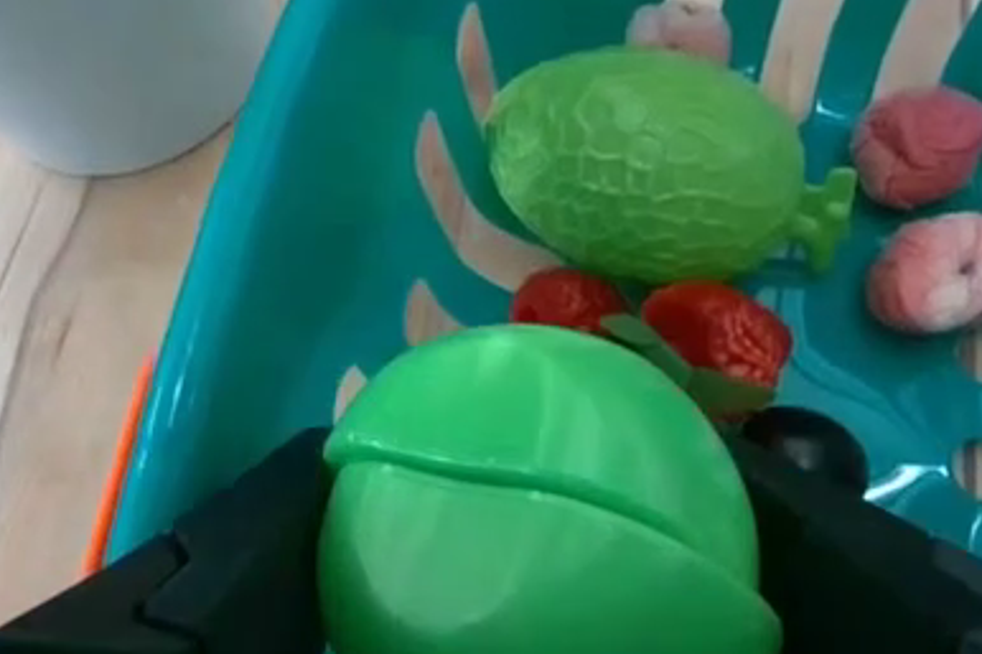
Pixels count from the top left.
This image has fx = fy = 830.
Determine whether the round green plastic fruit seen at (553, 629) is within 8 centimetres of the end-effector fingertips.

yes

